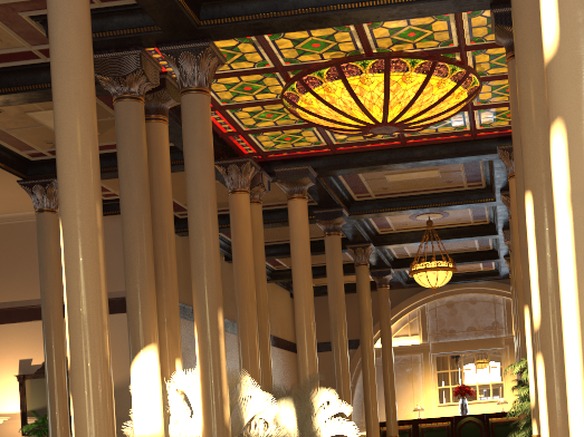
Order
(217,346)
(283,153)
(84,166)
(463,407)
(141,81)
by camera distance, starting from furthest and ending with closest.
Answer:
1. (463,407)
2. (283,153)
3. (141,81)
4. (217,346)
5. (84,166)

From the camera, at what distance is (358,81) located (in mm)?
13890

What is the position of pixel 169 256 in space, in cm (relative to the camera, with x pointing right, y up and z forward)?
(-157, -52, 1302)

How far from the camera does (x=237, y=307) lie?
661 inches

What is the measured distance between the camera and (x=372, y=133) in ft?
49.2

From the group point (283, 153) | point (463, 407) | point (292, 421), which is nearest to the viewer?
point (292, 421)

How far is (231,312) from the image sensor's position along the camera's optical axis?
26.4 m

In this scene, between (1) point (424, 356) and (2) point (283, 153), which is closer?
(2) point (283, 153)

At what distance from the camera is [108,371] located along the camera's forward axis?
8480 mm

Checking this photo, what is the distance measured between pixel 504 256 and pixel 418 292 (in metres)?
5.77

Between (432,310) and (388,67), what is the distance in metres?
20.3

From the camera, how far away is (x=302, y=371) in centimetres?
1713

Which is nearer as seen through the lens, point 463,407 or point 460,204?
point 460,204

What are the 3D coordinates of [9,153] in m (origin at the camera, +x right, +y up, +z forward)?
(-4.59, 0.97, 17.28)

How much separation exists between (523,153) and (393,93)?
6.12m

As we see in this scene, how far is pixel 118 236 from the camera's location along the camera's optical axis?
21385mm

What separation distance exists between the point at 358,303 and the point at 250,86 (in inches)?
434

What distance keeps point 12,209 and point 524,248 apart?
13378 mm

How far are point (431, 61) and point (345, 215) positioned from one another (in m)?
7.88

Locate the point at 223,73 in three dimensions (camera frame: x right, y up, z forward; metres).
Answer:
(-0.92, 1.93, 14.21)

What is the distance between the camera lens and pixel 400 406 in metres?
32.6

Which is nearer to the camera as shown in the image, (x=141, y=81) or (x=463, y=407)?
(x=141, y=81)

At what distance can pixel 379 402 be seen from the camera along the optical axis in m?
32.7
